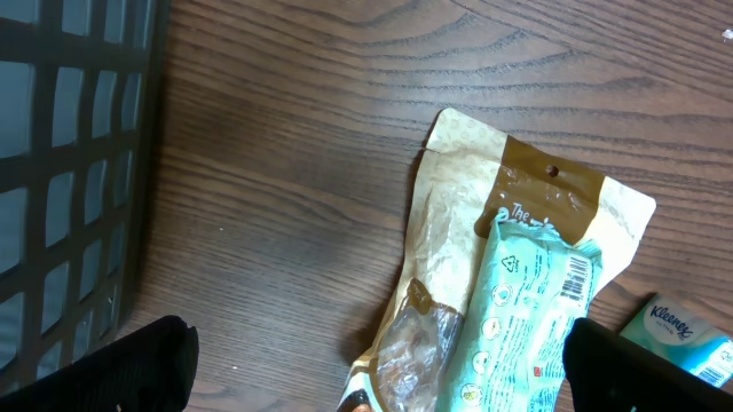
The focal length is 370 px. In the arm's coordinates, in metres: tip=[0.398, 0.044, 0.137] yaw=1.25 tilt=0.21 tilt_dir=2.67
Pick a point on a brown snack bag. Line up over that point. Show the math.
Brown snack bag: pixel (459, 263)
Spot straight below the gripper: (360, 203)
Offset right in the image ≈ 0.057 m
Offset up in the image ≈ -0.028 m
Image right, in the arm's axes = (cos(yaw), sin(yaw)) = (cos(1.25), sin(1.25)) = (0.315, 0.949)
Image up, in the arm's axes = (-sin(yaw), cos(yaw)) = (-0.949, 0.315)
Move = offset right * image right + offset up * image up = 0.057 * (0.315, 0.949) + (-0.028) * (-0.949, 0.315) = (0.045, 0.045) m
New position = tip + move = (0.398, 0.044) + (0.045, 0.045) = (0.443, 0.089) m
Length of the move = sqrt(0.045^2 + 0.045^2) = 0.064 m
Already lined up (within 0.02 m)? 0.064 >= 0.02, so no
